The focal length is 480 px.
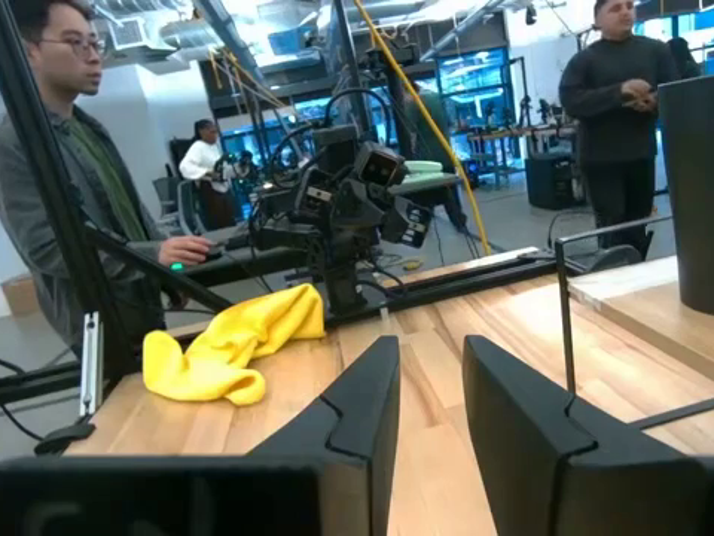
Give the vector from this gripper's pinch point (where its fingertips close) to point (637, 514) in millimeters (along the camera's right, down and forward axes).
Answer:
(9, 5, -63)

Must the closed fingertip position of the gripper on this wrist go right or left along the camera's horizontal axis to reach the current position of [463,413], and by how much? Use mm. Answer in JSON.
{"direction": "right", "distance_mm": 89}

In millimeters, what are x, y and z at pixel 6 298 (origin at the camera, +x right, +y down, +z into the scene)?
(-3272, 289, 4748)

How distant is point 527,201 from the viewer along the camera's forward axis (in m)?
4.99

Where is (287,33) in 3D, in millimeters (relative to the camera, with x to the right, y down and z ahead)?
(-713, -2456, 5132)

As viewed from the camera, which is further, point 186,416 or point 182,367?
point 182,367

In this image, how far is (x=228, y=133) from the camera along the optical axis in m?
5.28

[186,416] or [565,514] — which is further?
[186,416]

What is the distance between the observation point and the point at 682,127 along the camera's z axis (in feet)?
0.80

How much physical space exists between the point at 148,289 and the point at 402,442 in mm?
552

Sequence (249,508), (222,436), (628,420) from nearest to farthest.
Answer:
(249,508) < (628,420) < (222,436)

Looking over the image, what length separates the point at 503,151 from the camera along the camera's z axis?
17.153ft

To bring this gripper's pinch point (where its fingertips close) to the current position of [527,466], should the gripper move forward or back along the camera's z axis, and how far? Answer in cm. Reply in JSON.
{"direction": "back", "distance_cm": 3.7}

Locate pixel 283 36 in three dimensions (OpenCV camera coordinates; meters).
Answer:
(-0.759, -2.423, 5.131)

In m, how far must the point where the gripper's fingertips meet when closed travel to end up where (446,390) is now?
0.44

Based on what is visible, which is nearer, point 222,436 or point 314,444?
point 314,444

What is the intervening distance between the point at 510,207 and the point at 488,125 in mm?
1004

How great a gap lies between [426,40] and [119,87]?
3.26 m

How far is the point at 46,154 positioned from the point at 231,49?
4.76 meters

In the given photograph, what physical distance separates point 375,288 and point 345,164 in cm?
26.1

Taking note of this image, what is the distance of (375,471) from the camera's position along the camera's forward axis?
0.220 feet

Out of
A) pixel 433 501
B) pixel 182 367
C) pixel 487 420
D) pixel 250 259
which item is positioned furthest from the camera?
pixel 250 259

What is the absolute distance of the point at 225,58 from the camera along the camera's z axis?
16.564 ft

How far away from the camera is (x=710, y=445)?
0.36m

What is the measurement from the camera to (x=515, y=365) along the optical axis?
8.6cm

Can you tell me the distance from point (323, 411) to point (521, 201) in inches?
208.73

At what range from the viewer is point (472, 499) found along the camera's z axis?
0.37 m
